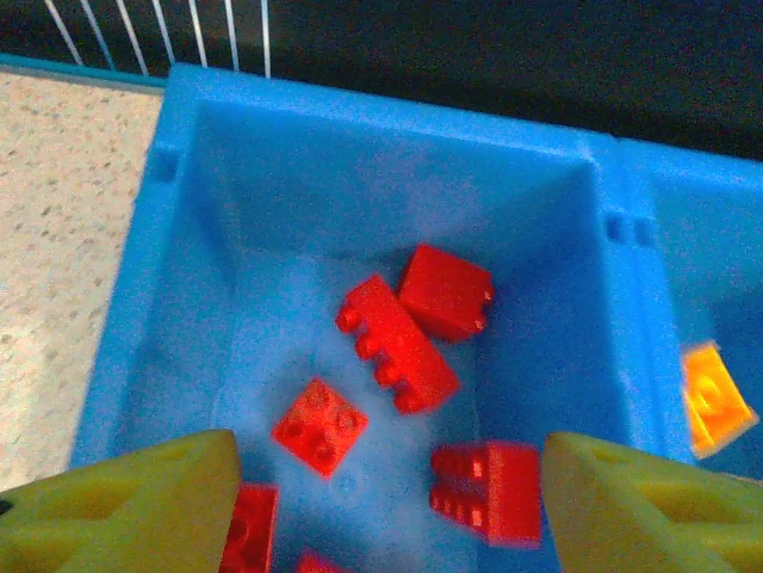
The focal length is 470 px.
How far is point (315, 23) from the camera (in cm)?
24.7
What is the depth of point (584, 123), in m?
0.312
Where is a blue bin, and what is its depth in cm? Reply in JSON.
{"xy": [284, 191], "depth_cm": 19.2}
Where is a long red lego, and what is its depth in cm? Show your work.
Position in the image: (411, 367)
Opposite edges: (351, 290), (437, 406)
Size in pixels = sqrt((437 - 351)**2 + (406 - 290)**2) = 144 px
Actual size ~ 6.5 cm
Distance from the camera = focal length * actual size / size in pixels = 470 * 6.5 / 144 = 21.2 cm
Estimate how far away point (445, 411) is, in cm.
23.1
